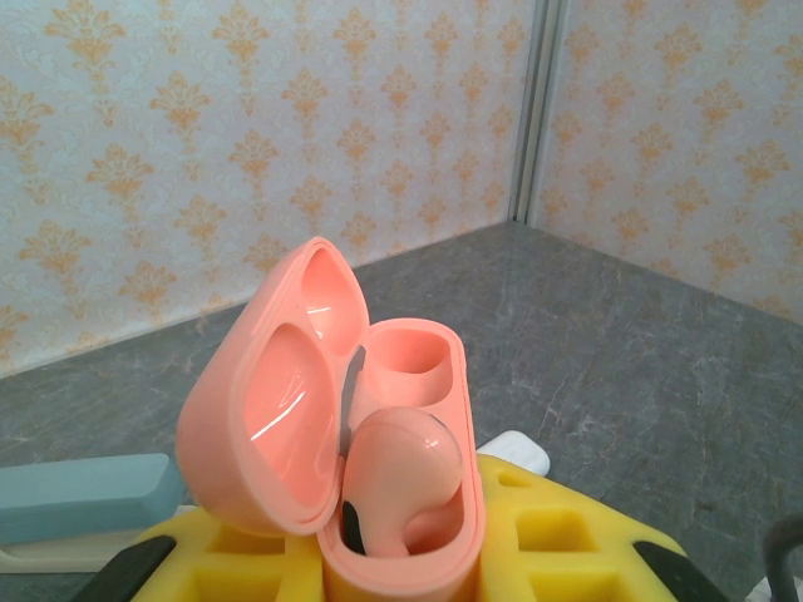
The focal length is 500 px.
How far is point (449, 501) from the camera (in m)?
0.063
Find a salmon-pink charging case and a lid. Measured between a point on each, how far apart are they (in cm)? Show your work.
Salmon-pink charging case: pixel (246, 488), depth ≈ 5.1 cm
Lid: pixel (282, 432), depth ≈ 6.3 cm
Gap in the image plane ≈ 0.3 cm
Depth gap = 6.3 - 5.1 = 1.2 cm
Straight-line distance = √(gap in the image plane² + depth gap²) = √(0.3² + 1.2²) = 1.2 cm
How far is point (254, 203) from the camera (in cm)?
58.9
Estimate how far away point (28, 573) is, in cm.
29.5
